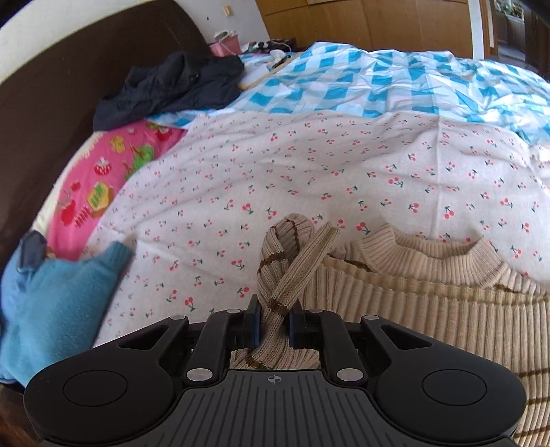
Work out how far point (200, 155) is from the camera's viewpoint.
482 mm.
how far away is point (355, 337) from the camera in this shot
81 mm.
What's the distance between point (398, 188) and point (355, 337)?
258 mm.
Depth reading at point (398, 188)?
286 mm.
i need the depth for point (215, 45)
1038 mm.
